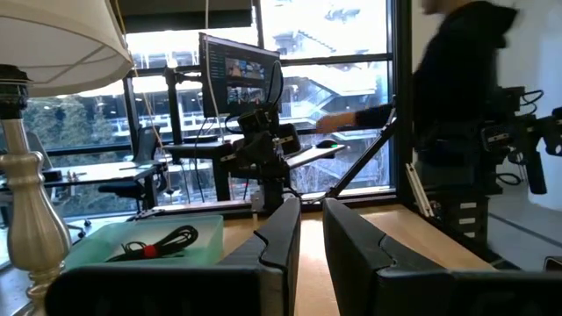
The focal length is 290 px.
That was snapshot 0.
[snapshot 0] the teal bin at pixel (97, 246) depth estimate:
56.5 cm
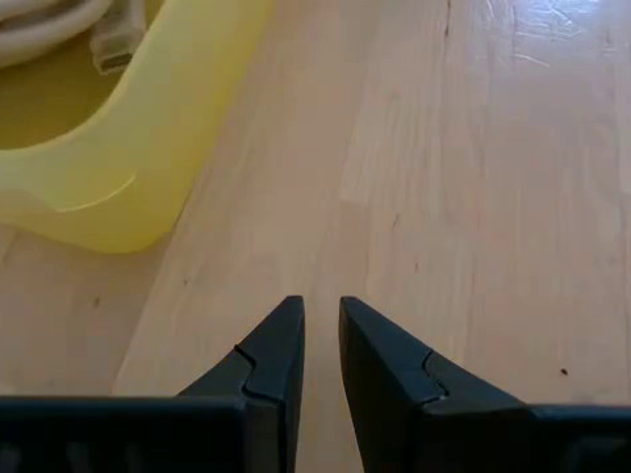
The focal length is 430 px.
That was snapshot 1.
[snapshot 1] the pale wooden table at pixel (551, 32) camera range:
18.5 cm
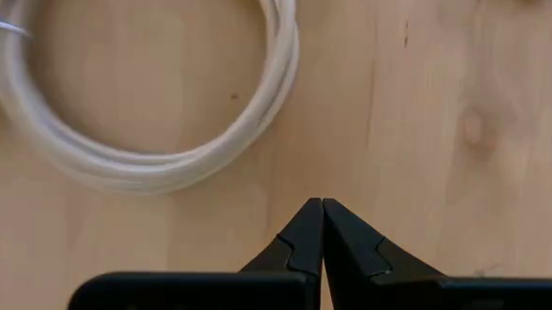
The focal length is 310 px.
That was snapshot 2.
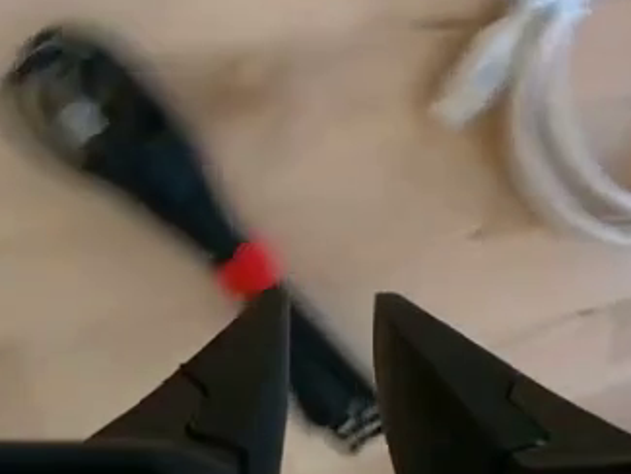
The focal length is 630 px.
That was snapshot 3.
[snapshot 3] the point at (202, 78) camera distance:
21.7 cm
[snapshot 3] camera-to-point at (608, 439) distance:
6.3 cm
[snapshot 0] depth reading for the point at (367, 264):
6.1 cm
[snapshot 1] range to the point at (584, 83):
17.5 cm
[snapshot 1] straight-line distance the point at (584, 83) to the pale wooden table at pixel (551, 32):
2.8 cm
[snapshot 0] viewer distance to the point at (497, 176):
79.8 cm
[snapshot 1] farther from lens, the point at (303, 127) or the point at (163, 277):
the point at (303, 127)
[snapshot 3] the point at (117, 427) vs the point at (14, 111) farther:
the point at (14, 111)
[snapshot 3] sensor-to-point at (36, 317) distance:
22.6 cm
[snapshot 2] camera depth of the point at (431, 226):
16.5 cm
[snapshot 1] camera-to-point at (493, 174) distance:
15.4 cm
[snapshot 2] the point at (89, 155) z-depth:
14.8 cm
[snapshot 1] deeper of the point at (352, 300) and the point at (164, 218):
the point at (164, 218)
